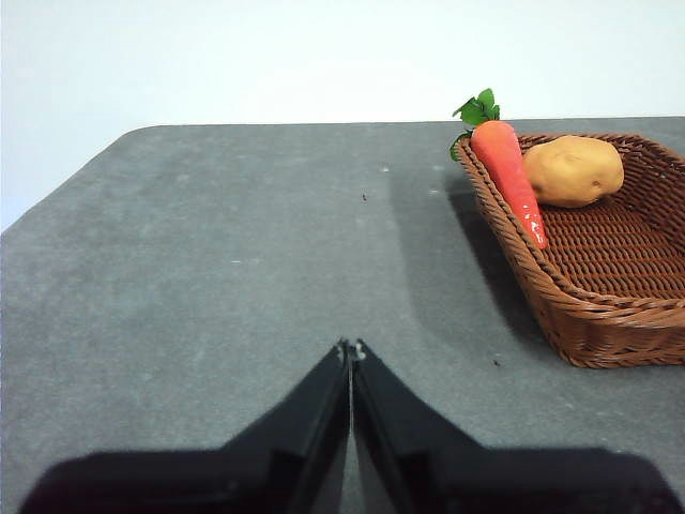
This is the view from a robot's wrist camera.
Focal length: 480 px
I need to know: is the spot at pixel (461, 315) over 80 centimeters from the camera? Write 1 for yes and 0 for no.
0
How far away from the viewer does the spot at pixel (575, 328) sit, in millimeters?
The distance from the camera to the spot at pixel (575, 328) is 260 millimeters.
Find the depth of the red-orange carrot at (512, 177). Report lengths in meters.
The red-orange carrot at (512, 177) sits 0.406 meters from the camera.
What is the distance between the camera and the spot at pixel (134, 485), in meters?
The distance from the camera to the spot at pixel (134, 485) is 0.052 meters.
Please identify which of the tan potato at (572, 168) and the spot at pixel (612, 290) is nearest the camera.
Comparing the tan potato at (572, 168) with the spot at pixel (612, 290), the nearer to the camera is the spot at pixel (612, 290).
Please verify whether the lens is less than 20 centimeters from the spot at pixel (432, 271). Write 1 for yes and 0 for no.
0
